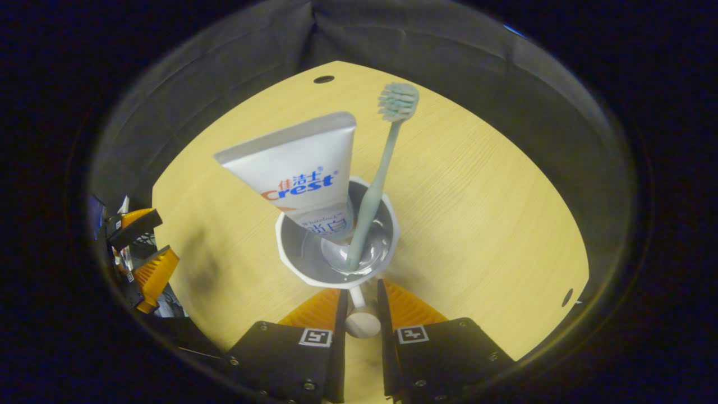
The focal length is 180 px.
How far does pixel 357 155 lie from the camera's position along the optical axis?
262mm

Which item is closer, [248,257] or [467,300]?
[467,300]

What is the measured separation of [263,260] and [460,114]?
48.2 centimetres

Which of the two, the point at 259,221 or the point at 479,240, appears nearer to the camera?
the point at 479,240

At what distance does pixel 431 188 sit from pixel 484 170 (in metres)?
0.119

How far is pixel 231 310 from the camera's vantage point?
0.189m

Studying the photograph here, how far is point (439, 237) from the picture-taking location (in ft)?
0.714

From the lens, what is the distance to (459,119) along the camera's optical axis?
29.3cm

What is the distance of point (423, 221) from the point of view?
0.744ft

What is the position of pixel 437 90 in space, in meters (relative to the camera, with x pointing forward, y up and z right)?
(0.345, 0.350, 0.206)

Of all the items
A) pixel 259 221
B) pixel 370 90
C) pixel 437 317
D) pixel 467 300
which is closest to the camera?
pixel 437 317

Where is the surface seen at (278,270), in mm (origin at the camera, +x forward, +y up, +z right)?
(212, -98, -111)

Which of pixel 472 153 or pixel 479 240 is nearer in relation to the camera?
pixel 479 240

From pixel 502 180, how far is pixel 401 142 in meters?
0.197

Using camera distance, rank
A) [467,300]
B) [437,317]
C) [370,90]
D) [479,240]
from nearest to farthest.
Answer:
[437,317]
[467,300]
[479,240]
[370,90]

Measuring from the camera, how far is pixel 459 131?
0.920 feet

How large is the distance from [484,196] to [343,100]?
33.8cm

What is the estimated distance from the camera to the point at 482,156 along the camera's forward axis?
0.258 metres

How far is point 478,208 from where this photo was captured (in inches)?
8.91

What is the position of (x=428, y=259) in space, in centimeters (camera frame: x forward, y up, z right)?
(20.8, -7.6, 8.7)

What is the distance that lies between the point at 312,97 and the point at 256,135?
0.522 ft

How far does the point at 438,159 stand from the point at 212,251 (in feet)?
1.397

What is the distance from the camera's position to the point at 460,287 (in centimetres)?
18.9
